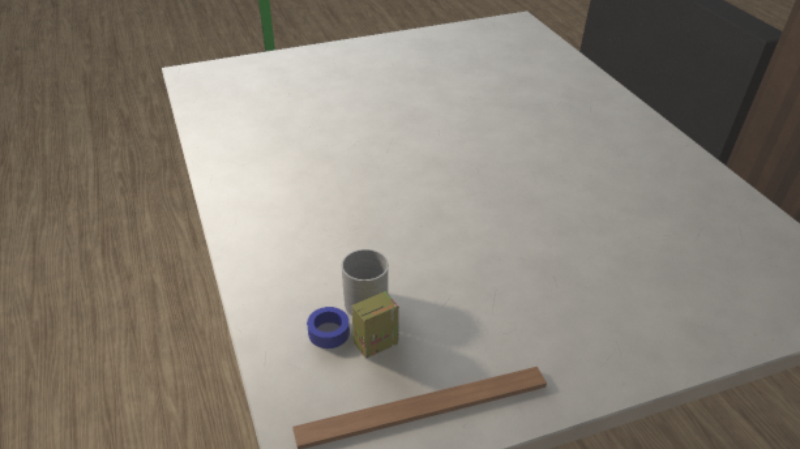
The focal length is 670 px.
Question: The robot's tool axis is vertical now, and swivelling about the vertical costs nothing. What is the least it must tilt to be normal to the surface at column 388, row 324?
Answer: Around 90 degrees

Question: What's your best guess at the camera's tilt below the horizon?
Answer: Around 39 degrees

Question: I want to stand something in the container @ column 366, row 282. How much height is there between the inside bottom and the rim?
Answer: Around 56 millimetres

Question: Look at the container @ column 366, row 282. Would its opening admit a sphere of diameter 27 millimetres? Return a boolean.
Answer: True

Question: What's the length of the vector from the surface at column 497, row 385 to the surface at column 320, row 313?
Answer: Around 215 millimetres

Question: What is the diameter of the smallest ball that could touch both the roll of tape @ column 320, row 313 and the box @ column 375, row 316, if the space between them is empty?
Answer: Around 9 millimetres

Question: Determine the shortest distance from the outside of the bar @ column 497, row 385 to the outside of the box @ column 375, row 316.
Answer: Around 69 millimetres

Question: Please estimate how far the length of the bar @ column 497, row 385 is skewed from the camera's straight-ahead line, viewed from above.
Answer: Around 72 degrees

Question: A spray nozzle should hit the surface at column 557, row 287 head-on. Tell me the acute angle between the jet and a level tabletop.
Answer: Around 90 degrees

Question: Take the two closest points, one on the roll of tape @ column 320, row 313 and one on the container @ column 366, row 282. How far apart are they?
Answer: Around 12 millimetres

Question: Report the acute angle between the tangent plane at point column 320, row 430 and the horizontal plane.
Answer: Around 0 degrees

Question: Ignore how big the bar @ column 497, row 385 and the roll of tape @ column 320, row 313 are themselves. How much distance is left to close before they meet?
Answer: Around 94 millimetres

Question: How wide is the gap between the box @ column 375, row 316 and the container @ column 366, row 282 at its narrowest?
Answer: Around 19 millimetres

